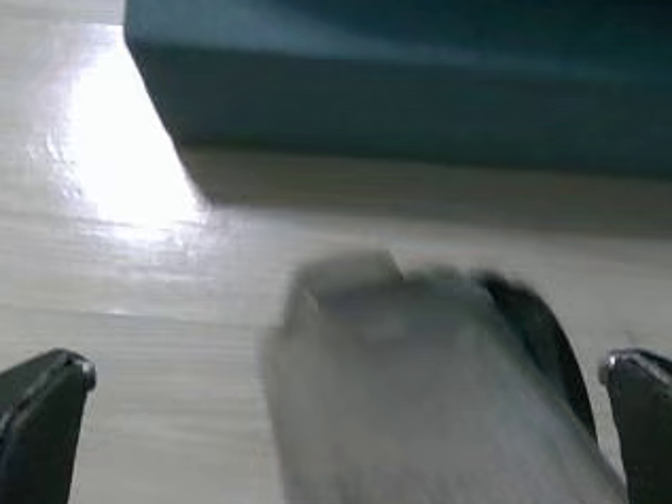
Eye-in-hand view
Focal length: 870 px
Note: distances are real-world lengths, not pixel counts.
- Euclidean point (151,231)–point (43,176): 8.0 cm.
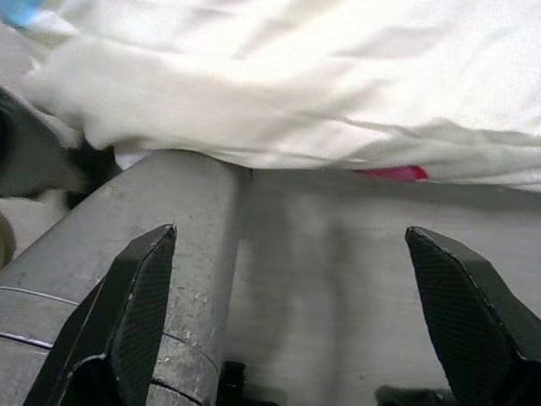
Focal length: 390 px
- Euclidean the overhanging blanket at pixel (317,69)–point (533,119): 10.8 cm.
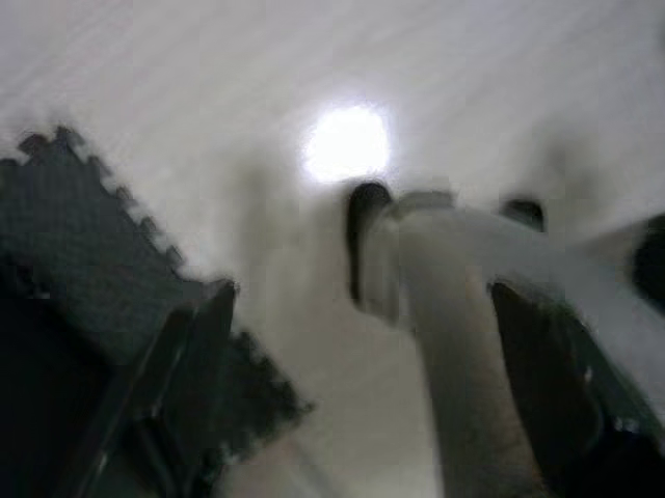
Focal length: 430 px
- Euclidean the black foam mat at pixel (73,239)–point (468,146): 55.7 cm.
